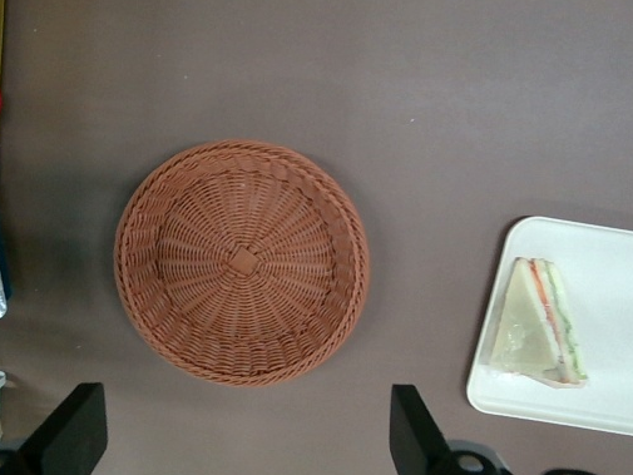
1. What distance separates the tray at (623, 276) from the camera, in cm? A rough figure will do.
59 cm
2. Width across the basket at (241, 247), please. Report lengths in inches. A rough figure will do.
11 in
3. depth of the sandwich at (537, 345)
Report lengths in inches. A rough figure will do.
22 in
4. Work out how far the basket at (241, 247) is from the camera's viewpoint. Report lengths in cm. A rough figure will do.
59 cm
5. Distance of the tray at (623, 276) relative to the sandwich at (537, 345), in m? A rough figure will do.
0.15 m
